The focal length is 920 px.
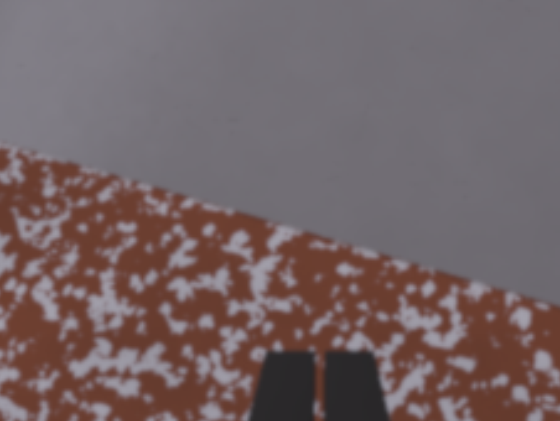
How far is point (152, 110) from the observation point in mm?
1098

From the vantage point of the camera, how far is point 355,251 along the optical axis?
25.8cm

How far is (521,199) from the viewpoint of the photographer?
0.972m

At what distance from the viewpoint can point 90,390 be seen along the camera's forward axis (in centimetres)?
24.9
